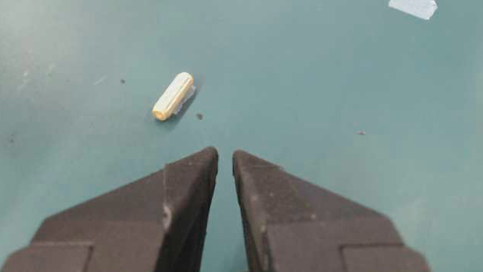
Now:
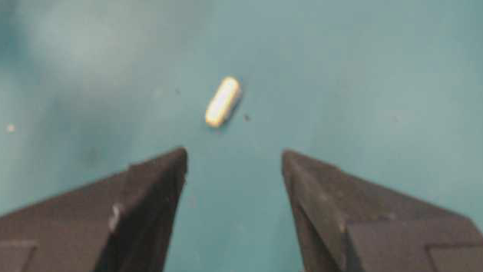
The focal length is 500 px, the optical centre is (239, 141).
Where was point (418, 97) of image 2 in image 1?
[385, 112]
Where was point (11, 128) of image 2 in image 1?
out of view
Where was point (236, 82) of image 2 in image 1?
[189, 76]
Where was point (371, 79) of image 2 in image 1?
[335, 90]
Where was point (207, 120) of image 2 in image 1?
[153, 112]
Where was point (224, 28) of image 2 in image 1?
[181, 26]
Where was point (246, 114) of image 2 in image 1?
[199, 114]
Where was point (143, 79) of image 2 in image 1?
[86, 66]
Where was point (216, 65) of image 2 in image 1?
[170, 61]
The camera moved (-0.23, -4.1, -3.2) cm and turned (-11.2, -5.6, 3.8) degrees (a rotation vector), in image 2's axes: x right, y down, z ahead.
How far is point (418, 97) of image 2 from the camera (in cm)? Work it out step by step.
Match in image 1: (385, 112)
Lens distortion: small
Corrected for the turn = (385, 112) rotated by (11.2, 5.6, -3.8) degrees = (440, -3)
Disparity in y = -3 − 97 = -100 px
Pixels from centre = -3 − 141 = -144 px
Depth = (focal length × move down − pixels from centre × move ahead) ÷ disparity = (500 × (-4.1) − (-144) × (-3.2)) ÷ (-100) = (-2050 − 460.8) ÷ (-100) = -2510.8 ÷ (-100) = 25.1 cm
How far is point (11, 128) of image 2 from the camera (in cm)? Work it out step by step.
Match in image 1: out of view, so can't triangulate
Depth by eye ≈ 23.5 cm
